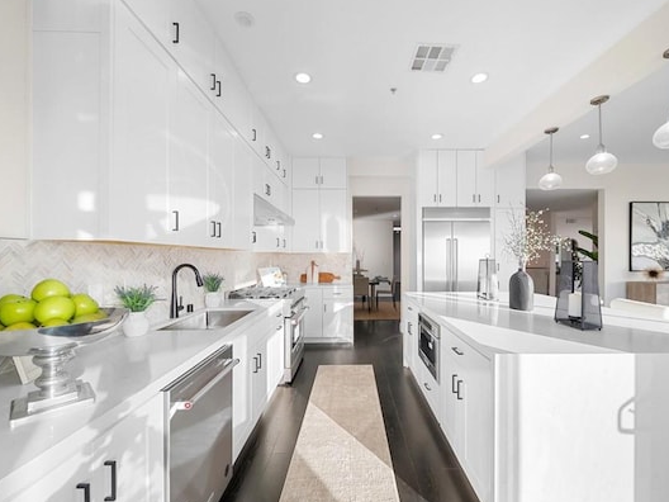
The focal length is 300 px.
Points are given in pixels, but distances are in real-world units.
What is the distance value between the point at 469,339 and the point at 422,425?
1200 millimetres

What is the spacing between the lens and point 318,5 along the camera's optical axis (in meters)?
1.88

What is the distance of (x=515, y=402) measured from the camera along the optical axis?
48.6 inches

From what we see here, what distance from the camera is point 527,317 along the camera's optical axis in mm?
1938

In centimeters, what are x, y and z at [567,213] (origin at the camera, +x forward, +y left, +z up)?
(872, -716, 114)

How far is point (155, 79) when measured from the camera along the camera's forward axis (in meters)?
1.53

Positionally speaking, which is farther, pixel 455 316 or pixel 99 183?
pixel 455 316

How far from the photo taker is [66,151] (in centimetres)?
134

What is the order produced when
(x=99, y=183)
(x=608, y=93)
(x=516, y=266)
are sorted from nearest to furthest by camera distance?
(x=99, y=183) → (x=608, y=93) → (x=516, y=266)

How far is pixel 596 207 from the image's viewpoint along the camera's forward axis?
18.5 ft

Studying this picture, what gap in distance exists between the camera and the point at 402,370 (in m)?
3.41

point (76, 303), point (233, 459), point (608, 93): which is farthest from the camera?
point (608, 93)

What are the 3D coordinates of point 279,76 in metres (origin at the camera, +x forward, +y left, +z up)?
(2.66, 0.46, 1.50)

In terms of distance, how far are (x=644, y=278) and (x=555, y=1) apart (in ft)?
18.1

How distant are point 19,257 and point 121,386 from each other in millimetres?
747

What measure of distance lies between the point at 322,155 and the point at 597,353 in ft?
13.9

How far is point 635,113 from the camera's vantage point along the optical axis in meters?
3.04

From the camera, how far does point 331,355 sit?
13.2 ft

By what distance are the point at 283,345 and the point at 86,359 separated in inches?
71.3

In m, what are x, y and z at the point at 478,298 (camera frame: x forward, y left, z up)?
(2.79, -1.39, -0.46)

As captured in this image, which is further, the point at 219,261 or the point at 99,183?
the point at 219,261

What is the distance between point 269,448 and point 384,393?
118 cm

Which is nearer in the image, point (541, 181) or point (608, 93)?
point (608, 93)
